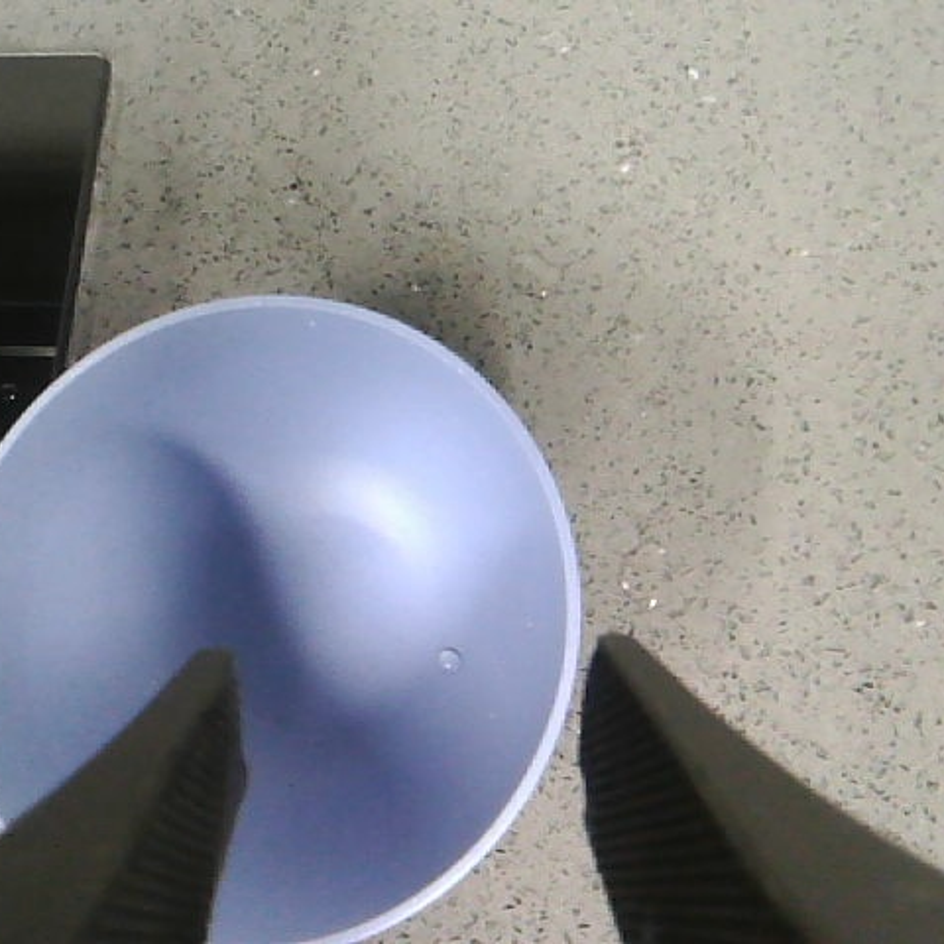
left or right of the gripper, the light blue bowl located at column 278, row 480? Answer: Left.
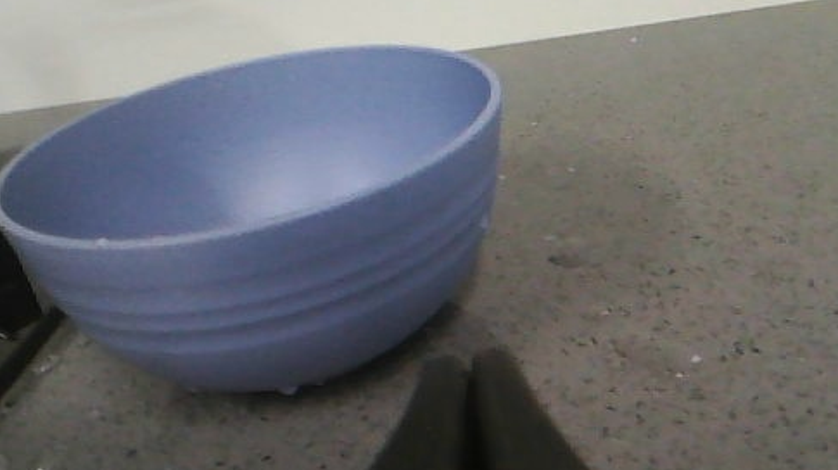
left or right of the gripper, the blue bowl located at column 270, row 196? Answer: Left.
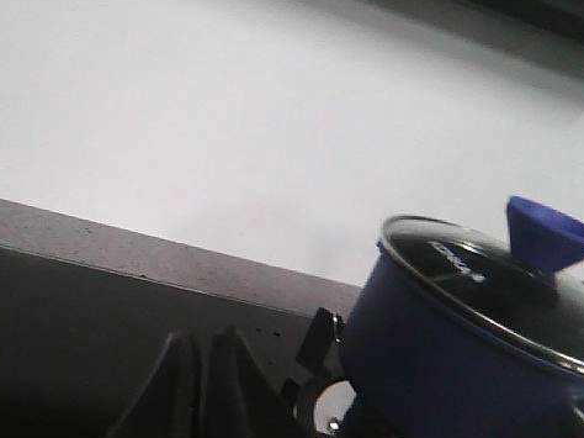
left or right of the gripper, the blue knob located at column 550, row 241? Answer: Right.
